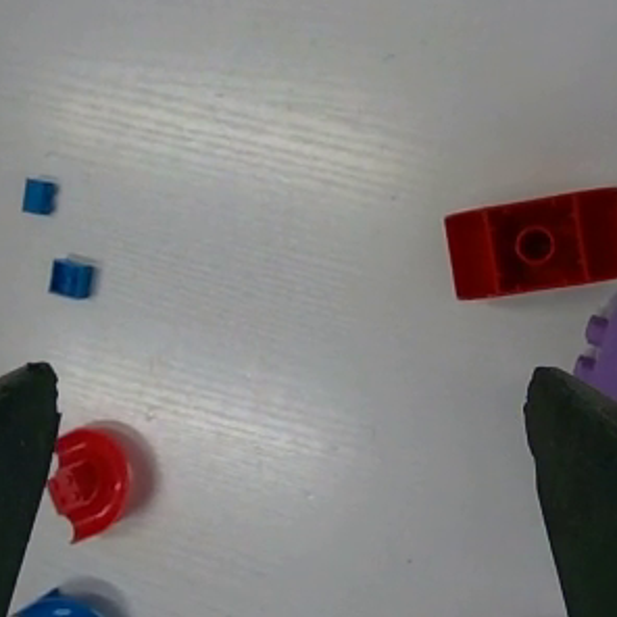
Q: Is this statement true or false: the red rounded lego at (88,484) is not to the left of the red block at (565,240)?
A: false
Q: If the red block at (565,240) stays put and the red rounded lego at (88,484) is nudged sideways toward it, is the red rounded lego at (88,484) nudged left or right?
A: right
